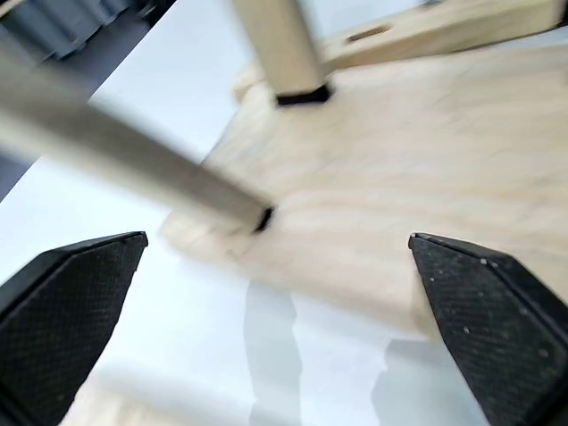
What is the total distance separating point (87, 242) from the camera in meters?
0.076

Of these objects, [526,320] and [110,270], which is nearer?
[526,320]

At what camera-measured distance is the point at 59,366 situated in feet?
0.191

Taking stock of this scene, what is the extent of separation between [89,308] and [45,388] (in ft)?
0.064

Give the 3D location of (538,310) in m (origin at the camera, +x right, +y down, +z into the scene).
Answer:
(0.050, 0.019, 0.052)

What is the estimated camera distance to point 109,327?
78 millimetres

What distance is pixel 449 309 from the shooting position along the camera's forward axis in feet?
0.250

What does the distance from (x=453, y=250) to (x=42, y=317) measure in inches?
3.96

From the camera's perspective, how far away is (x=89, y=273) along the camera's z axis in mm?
70

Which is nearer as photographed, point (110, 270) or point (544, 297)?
point (544, 297)

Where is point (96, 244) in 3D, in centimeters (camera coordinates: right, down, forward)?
(-5.1, 0.9, 7.4)

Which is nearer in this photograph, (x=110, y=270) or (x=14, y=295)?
(x=14, y=295)

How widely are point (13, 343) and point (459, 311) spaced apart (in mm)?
100

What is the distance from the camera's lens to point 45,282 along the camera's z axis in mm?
57

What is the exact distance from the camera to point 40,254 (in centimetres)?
6.7

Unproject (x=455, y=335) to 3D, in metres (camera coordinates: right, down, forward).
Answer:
(0.047, 0.033, 0.073)

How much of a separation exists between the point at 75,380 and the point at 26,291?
2.7 centimetres

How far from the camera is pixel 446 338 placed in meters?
0.076

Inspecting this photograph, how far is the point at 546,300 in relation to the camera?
0.054 meters

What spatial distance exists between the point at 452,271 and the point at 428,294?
0.015 meters

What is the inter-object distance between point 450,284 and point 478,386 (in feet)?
0.083
